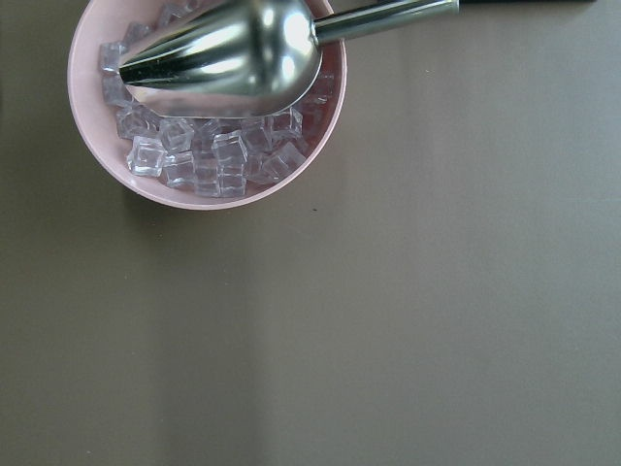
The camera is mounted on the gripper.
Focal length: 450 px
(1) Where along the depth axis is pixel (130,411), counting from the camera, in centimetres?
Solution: 40.5 centimetres
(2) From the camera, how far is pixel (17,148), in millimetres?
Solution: 418 millimetres
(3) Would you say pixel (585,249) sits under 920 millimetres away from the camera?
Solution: yep
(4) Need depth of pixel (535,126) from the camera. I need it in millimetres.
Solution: 416 millimetres
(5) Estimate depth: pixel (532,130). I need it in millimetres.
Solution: 416 millimetres
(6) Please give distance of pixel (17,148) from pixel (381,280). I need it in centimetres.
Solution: 36.0 centimetres
